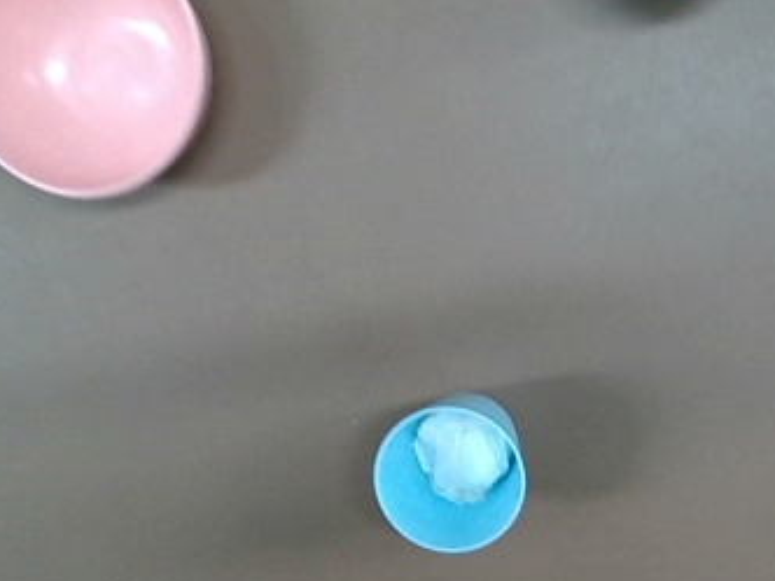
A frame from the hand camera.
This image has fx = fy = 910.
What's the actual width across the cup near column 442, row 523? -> Roughly 8.3 centimeters
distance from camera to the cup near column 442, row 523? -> Roughly 50.3 centimeters
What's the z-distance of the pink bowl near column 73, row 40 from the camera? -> Roughly 48.6 centimeters
